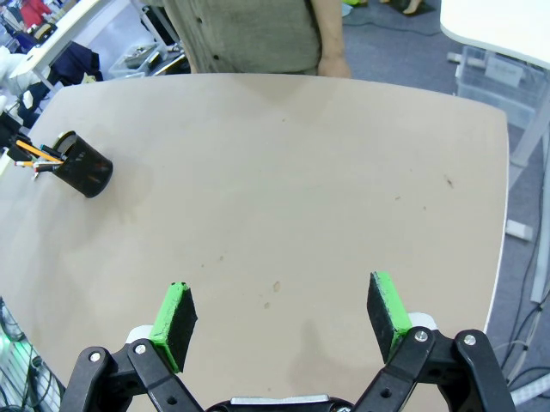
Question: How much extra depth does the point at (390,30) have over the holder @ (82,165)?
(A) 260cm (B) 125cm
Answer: (B) 125cm

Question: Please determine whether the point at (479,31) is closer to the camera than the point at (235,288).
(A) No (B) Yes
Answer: (A) No

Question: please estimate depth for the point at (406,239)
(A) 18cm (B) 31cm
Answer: (B) 31cm

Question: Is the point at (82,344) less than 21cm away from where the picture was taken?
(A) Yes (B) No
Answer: (B) No

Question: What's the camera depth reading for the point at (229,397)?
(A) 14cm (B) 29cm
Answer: (B) 29cm

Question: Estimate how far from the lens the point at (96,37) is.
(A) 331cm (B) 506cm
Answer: (A) 331cm

